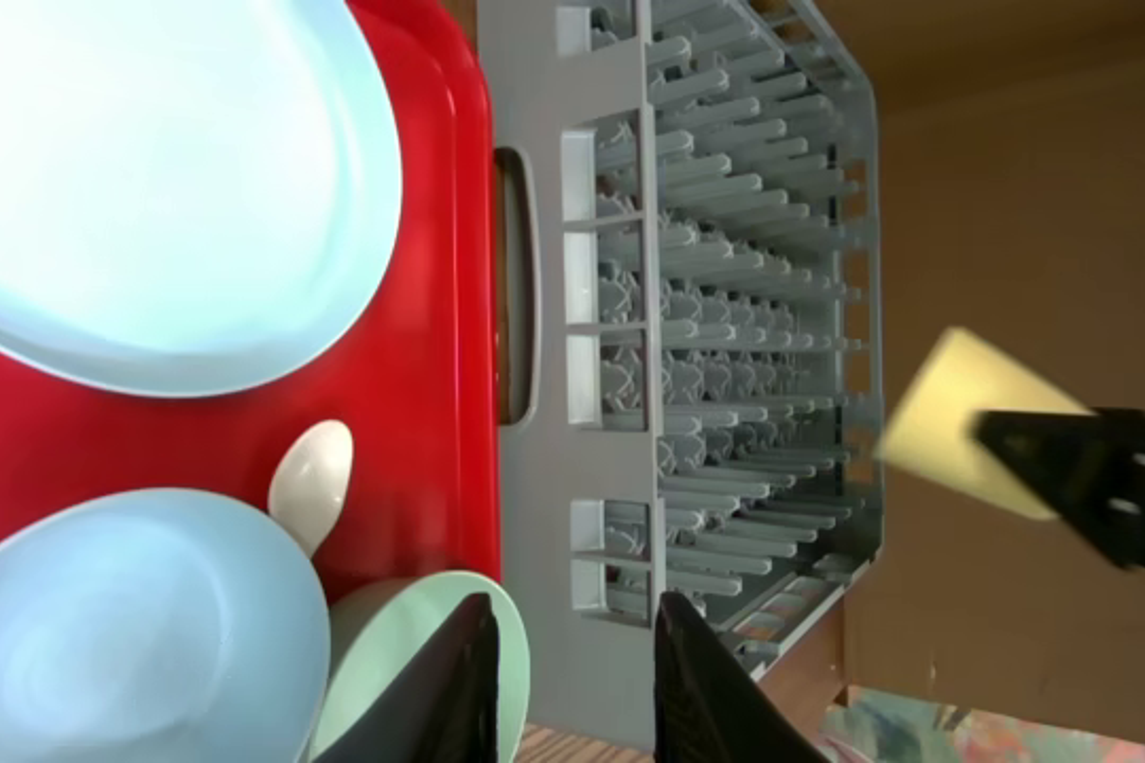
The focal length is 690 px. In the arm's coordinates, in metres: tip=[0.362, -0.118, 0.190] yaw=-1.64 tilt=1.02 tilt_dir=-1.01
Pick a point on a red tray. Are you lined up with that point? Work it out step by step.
Red tray: pixel (26, 444)
Going straight down, the gripper lands at: (96, 517)
Offset right in the image ≈ -0.011 m
Offset up in the image ≈ 0.021 m
Image right, in the arm's axes = (cos(yaw), sin(yaw)) = (cos(-1.64), sin(-1.64)) = (-0.069, -0.998)
Image up, in the arm's axes = (-sin(yaw), cos(yaw)) = (0.998, -0.069)
Move = offset right × image right + offset up × image up = -0.011 × (-0.069, -0.998) + 0.021 × (0.998, -0.069) = (0.022, 0.010) m
Goal = tip + move = (0.362, -0.118) + (0.022, 0.010) = (0.384, -0.108) m
Distance to move = √(0.022² + 0.010²) = 0.024 m
Lined up (within 0.02 m)? 0.024 ≥ 0.02, so no
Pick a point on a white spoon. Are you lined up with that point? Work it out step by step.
White spoon: pixel (310, 484)
Going straight down, the gripper lands at: (96, 517)
Offset right in the image ≈ 0.081 m
Offset up in the image ≈ 0.005 m
Image right, in the arm's axes = (cos(yaw), sin(yaw)) = (cos(-1.64), sin(-1.64)) = (-0.069, -0.998)
Image up, in the arm's axes = (-sin(yaw), cos(yaw)) = (0.998, -0.069)
Move = offset right × image right + offset up × image up = 0.081 × (-0.069, -0.998) + 0.005 × (0.998, -0.069) = (-0.001, -0.081) m
Goal = tip + move = (0.362, -0.118) + (-0.001, -0.081) = (0.361, -0.199) m
Distance to move = √((-0.001)² + (-0.081)²) = 0.081 m
Lined up (within 0.02 m)? 0.081 ≥ 0.02, so no
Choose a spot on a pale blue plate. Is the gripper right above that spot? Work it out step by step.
Pale blue plate: pixel (121, 645)
Going straight down, the gripper lands at: (96, 517)
Offset right in the image ≈ 0.017 m
Offset up in the image ≈ -0.046 m
Image right, in the arm's axes = (cos(yaw), sin(yaw)) = (cos(-1.64), sin(-1.64)) = (-0.069, -0.998)
Image up, in the arm's axes = (-sin(yaw), cos(yaw)) = (0.998, -0.069)
Move = offset right × image right + offset up × image up = 0.017 × (-0.069, -0.998) + (-0.046) × (0.998, -0.069) = (-0.047, -0.014) m
Goal = tip + move = (0.362, -0.118) + (-0.047, -0.014) = (0.315, -0.132) m
Distance to move = √((-0.047)² + (-0.014)²) = 0.049 m
Lined up (within 0.02 m)? 0.049 ≥ 0.02, so no
